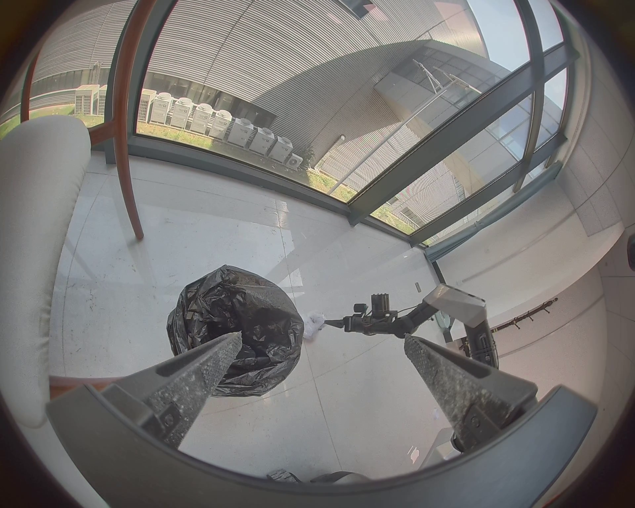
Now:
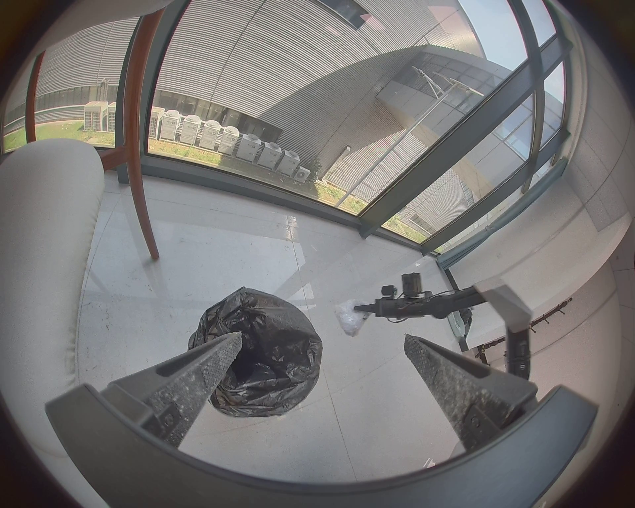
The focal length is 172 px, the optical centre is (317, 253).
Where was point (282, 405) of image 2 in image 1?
[261, 385]
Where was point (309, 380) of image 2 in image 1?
[290, 360]
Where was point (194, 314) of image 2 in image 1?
[176, 293]
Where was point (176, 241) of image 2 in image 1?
[162, 221]
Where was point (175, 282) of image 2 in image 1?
[160, 262]
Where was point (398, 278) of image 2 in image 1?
[385, 268]
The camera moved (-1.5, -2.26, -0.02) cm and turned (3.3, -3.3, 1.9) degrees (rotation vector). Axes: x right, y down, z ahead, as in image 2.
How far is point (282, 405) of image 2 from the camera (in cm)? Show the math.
Same point in image 1: (261, 385)
Lens distortion: too large to triangulate
Depth ≈ 24.6 cm
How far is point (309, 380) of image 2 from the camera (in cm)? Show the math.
Same point in image 1: (290, 360)
Lens distortion: too large to triangulate
Depth ≈ 30.7 cm
